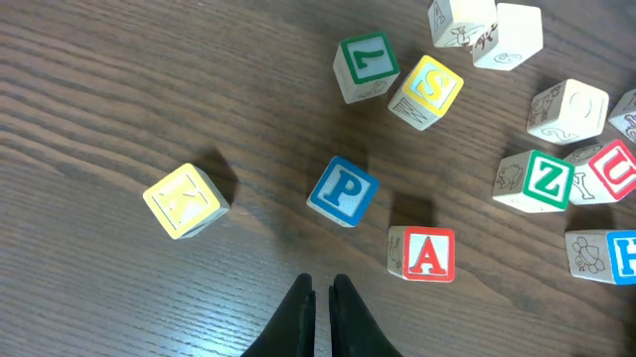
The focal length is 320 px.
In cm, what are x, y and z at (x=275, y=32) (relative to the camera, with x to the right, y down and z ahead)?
(-3.1, -10.1, 22.2)

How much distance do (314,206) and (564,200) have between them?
0.490 feet

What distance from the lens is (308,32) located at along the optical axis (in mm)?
224

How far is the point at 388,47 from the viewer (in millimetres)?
194

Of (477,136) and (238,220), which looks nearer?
(238,220)

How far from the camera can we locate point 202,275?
0.19 m

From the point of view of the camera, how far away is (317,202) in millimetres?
177

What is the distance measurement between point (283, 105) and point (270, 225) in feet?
0.26

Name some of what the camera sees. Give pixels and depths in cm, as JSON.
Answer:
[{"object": "block", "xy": [427, 253], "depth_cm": 17.9}]

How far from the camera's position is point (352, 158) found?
214 millimetres

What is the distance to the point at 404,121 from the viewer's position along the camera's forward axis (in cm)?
22.1

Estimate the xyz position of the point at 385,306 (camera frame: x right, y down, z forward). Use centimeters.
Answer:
(4.0, 8.0, 20.2)

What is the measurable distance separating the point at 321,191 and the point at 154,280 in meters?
0.11

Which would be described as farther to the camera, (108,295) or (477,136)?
(477,136)

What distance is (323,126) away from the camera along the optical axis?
0.706 feet

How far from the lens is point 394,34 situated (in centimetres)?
23.0

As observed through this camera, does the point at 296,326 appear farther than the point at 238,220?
No

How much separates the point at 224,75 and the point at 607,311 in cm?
30.2
